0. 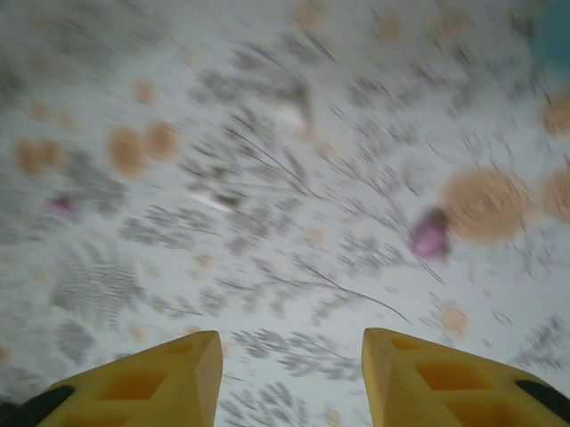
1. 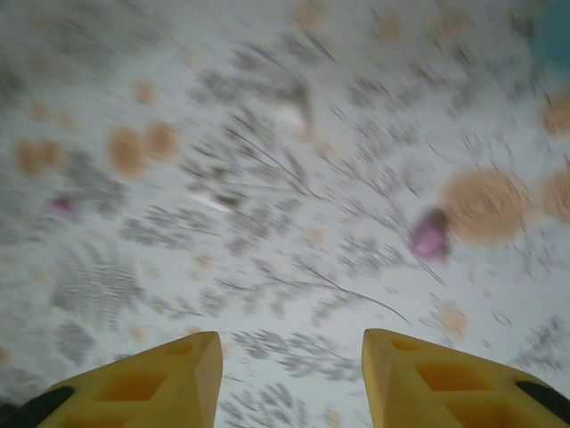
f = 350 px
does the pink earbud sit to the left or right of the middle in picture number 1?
Right.
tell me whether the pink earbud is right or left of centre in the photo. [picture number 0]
Right.
